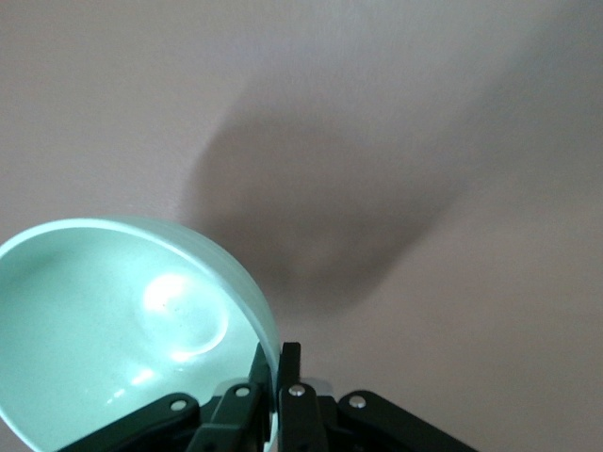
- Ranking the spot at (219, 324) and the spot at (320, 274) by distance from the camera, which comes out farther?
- The spot at (320, 274)
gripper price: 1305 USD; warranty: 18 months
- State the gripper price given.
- The gripper price is 1305 USD.
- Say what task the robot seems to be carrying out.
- The gripper seems to be picking up or moving a bowl.
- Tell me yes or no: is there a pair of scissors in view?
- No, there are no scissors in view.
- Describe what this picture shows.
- A black gripper has its fingers at the rim of a shiny pale green bowl, with a soft shadow cast on the plain greyish surface behind it.
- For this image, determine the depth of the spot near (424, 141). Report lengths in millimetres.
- Approx. 203 millimetres
